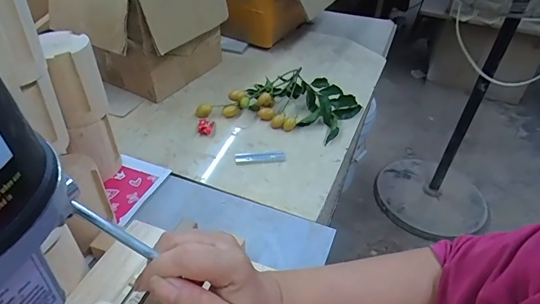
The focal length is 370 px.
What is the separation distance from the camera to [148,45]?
0.637 m

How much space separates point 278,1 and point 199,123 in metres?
0.347

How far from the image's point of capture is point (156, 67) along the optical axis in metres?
0.670

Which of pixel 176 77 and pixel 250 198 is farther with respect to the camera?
pixel 176 77

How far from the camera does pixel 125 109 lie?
0.692 m

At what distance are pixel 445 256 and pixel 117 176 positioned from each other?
17.97 inches

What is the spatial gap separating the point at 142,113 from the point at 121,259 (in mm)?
341

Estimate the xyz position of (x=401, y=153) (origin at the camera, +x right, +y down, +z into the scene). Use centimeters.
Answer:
(59.4, 0.9, 168.2)

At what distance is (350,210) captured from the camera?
4.716ft

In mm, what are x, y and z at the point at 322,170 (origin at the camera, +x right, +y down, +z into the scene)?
(83, 29, 591)

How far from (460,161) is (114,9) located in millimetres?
1515

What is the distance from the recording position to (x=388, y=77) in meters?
2.130

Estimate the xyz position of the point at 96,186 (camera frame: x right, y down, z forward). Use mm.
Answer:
(-208, 41, 449)

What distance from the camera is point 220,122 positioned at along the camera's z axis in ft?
2.194

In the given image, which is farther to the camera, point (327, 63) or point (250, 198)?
point (327, 63)

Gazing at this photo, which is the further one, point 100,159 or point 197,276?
point 100,159

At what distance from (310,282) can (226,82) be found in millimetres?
548

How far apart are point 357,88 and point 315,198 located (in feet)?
0.980

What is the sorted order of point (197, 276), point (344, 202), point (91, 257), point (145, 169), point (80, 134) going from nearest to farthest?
point (197, 276) < point (91, 257) < point (80, 134) < point (145, 169) < point (344, 202)

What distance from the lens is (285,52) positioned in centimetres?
87.3

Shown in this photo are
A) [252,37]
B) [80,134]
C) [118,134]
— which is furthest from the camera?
[252,37]

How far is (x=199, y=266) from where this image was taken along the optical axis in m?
0.232

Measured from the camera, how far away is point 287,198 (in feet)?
1.763
